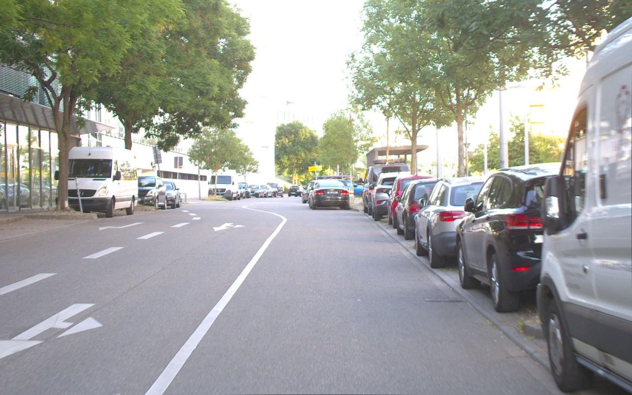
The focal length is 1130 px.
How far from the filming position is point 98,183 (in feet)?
129

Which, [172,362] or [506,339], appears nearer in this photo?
[172,362]

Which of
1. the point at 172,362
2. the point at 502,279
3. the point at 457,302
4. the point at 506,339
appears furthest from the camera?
the point at 457,302

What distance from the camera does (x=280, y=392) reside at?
26.4 feet

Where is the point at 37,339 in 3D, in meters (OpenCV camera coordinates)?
(-2.62, 1.37, 10.68)

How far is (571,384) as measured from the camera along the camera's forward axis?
7.84 metres

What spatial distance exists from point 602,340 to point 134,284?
1005cm

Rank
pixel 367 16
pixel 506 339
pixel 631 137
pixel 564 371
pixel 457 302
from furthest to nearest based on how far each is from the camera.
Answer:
pixel 367 16 → pixel 457 302 → pixel 506 339 → pixel 564 371 → pixel 631 137

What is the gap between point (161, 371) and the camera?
9084 millimetres

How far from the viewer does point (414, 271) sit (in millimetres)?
18242

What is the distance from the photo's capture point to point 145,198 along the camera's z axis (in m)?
44.7

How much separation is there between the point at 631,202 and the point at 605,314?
94 centimetres

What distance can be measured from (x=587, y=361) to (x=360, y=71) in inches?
1121

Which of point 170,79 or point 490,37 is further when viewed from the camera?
point 170,79

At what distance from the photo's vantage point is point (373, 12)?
3611 cm

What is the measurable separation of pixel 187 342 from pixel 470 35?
3.86 meters

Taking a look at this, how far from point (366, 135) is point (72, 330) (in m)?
64.9

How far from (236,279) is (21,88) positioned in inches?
1198

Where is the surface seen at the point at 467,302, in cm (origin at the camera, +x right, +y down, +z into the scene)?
(192, 134, 1403)

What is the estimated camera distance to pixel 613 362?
6.75 meters

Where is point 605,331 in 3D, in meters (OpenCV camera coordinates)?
(1.79, 0.84, 6.90)

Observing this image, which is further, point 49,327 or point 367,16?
point 367,16

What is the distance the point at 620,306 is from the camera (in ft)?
20.9
